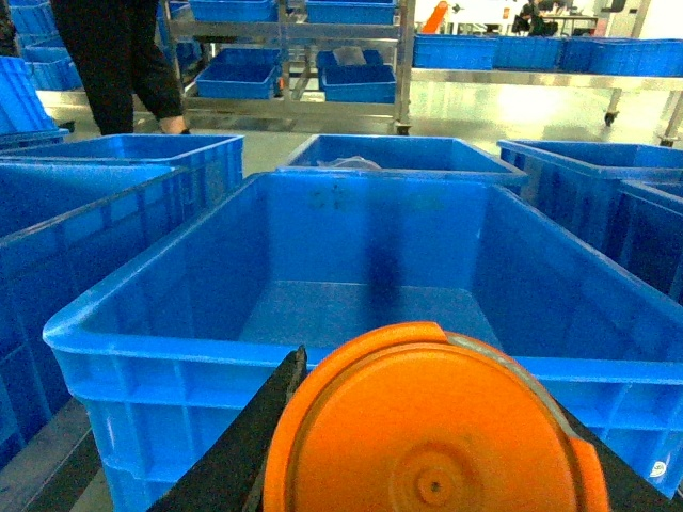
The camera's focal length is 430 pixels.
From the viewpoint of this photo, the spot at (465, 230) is 57.8 cm away.
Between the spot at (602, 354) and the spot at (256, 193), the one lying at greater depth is the spot at (256, 193).
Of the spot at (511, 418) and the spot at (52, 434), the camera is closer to the spot at (511, 418).
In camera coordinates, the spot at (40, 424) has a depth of 33.3 cm.
